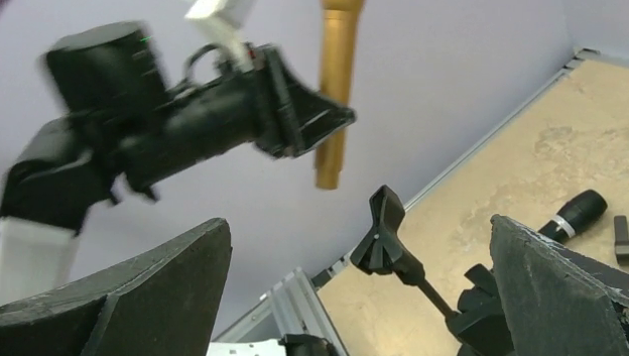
**For this image, determine the depth of point column 416, row 44. No need to be exact.**
30 in.

**How far does the camera sit from the empty-clip stand located at column 385, row 246? No need to be exact.**
Estimated at 14 in.

**how far is the empty-clip stand located at column 385, row 246 from point column 144, row 52 in real life
No need to be exact.**
Around 9 in.

